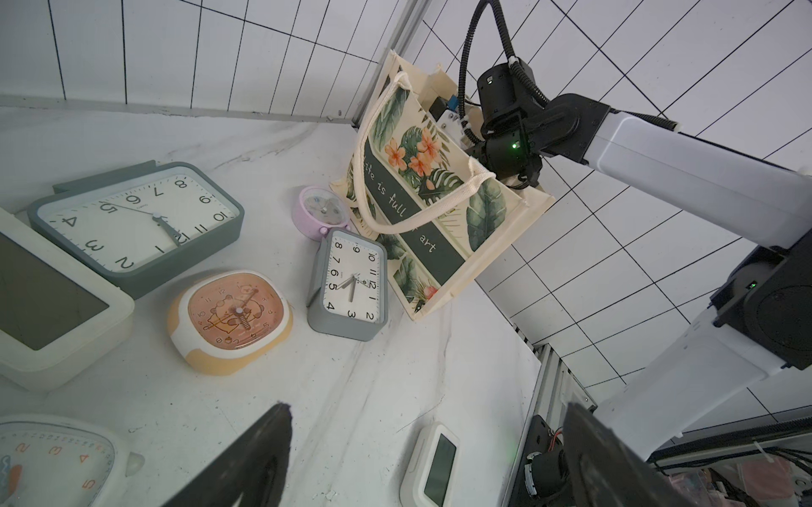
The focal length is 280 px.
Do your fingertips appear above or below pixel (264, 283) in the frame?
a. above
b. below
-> b
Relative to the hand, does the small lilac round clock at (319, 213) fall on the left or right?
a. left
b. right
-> a
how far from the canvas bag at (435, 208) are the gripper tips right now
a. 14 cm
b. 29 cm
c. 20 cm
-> b
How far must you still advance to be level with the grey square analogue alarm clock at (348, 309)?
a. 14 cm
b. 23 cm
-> b
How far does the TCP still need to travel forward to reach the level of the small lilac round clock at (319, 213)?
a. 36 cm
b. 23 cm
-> a
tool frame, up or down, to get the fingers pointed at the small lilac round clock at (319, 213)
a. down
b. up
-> a
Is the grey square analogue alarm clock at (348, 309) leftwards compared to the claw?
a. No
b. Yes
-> b
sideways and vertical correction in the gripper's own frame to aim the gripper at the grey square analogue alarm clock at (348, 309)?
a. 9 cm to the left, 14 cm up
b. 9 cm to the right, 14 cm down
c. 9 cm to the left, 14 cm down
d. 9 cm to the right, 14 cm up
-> c
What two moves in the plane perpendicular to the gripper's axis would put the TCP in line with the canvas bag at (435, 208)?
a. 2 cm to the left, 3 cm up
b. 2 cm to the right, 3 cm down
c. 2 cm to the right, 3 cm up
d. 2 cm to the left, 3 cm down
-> b
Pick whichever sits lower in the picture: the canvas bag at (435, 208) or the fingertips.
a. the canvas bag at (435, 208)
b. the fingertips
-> b
